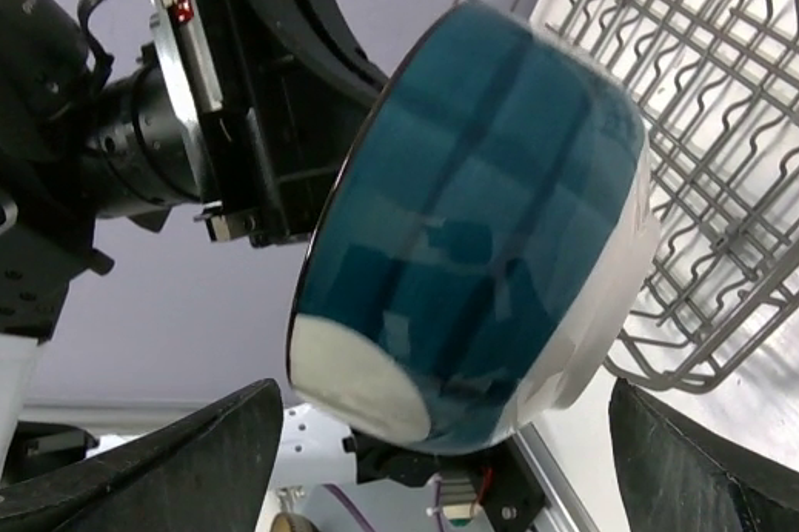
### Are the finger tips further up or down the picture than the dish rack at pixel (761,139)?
The finger tips are further down in the picture.

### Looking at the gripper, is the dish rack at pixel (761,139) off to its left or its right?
That's right.

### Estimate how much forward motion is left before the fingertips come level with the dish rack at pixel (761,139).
25.3 cm or so.

